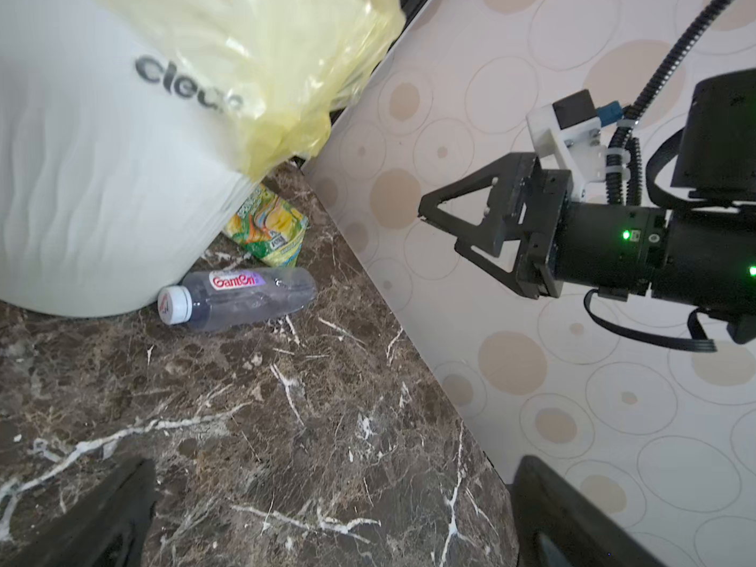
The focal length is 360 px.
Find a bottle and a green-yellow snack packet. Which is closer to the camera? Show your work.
Bottle: at (216, 299), depth ≈ 33.6 cm
Green-yellow snack packet: at (266, 226), depth ≈ 48.3 cm
Compare the depths: 33.6 < 48.3
Closer to the camera: bottle
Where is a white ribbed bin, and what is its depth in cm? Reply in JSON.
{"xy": [73, 188], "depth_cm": 19.7}
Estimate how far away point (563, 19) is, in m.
0.494
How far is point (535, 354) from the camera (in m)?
0.584
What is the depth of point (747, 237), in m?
0.199
